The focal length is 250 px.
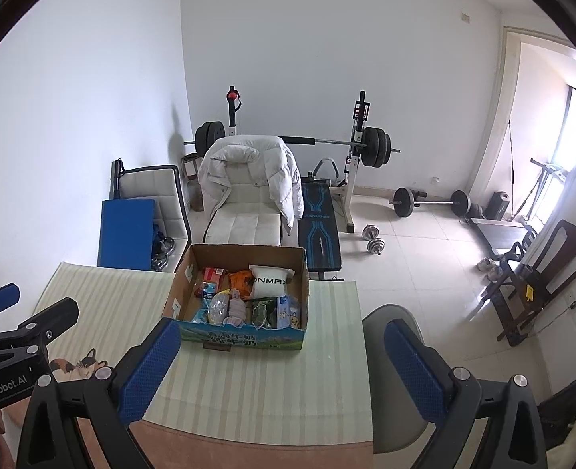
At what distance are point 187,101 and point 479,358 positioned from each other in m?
3.046

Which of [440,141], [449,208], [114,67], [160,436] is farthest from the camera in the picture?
[449,208]

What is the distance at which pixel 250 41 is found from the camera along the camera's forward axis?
151.4 centimetres

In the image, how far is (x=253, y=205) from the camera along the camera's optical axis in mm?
1532

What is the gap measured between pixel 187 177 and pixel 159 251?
104.2 cm

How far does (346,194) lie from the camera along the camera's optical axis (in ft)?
7.062

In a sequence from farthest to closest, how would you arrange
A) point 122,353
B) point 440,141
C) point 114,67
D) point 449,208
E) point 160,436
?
1. point 449,208
2. point 440,141
3. point 114,67
4. point 122,353
5. point 160,436

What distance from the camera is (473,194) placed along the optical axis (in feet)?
7.264

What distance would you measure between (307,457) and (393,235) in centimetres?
192.2

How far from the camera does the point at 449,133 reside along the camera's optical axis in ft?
6.186

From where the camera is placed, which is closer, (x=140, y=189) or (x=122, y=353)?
(x=122, y=353)

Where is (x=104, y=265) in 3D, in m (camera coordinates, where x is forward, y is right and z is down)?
(1.003, -0.940, 0.148)

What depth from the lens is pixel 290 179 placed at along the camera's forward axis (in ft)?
4.703

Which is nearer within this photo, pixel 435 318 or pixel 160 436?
pixel 160 436

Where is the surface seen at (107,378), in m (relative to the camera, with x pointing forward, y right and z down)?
(0.060, -0.066, 0.051)

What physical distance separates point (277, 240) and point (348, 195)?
1.085 m

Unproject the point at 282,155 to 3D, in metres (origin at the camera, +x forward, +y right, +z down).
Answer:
(1.370, -0.029, -0.451)

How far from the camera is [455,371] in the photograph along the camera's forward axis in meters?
0.068

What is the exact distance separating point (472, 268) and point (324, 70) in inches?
82.11

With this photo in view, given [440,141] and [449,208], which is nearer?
[440,141]

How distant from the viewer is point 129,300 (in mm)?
645

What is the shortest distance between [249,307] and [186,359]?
226 millimetres

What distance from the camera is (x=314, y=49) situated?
5.068ft
